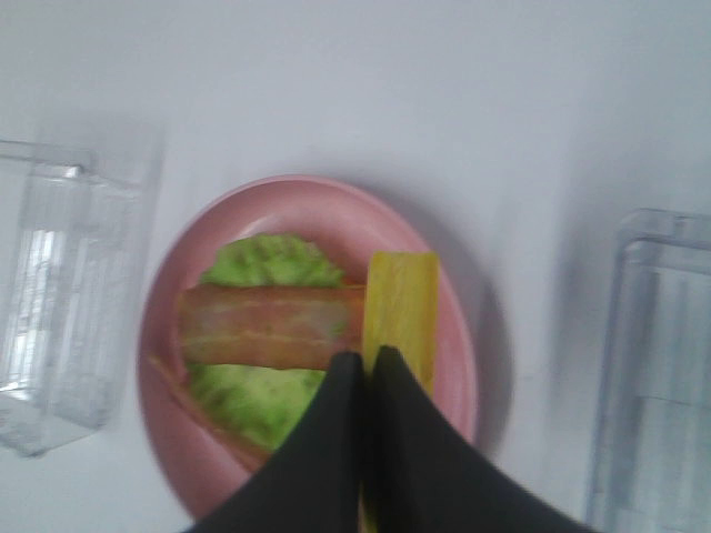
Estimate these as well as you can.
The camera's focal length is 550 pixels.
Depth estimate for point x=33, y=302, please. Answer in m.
Around 0.418 m
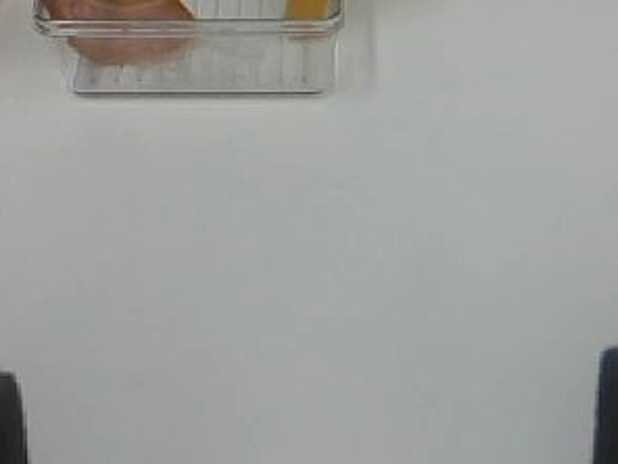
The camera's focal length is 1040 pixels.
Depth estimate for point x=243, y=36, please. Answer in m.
Around 0.442 m
